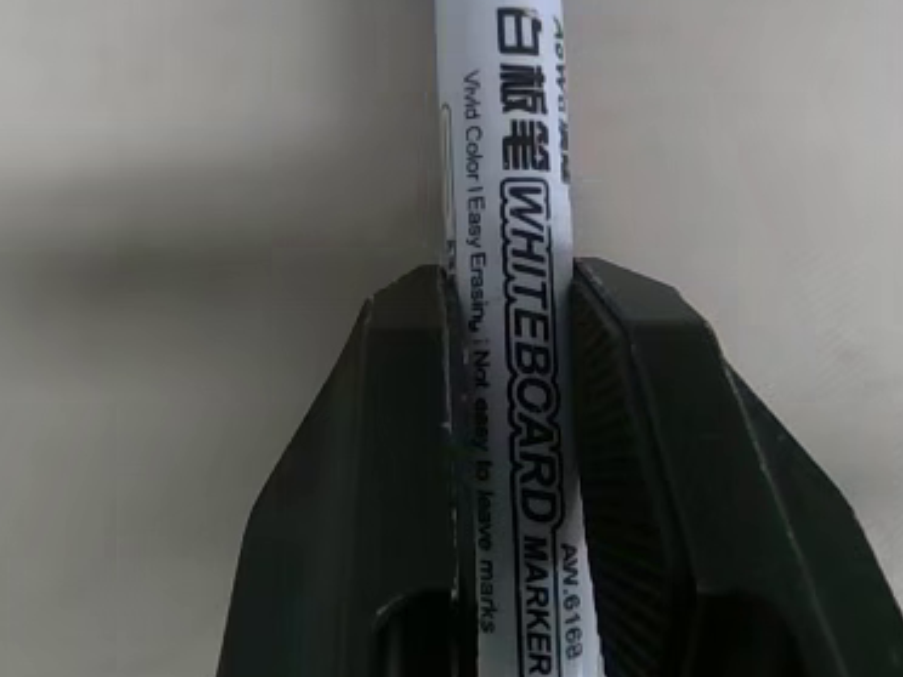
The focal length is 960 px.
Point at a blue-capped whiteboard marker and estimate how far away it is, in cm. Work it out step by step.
Pixel: (498, 234)
Endpoints: (444, 248), (570, 240)
Apparent size = √((570 − 444)² + (248 − 240)²) = 126 px
True size ≈ 1.2 cm
Distance from the camera = focal length × true size ÷ apparent size = 960 × 1.2 ÷ 126 = 9.1 cm
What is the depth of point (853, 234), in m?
0.118
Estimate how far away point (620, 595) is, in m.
0.071
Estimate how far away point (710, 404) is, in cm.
6.9
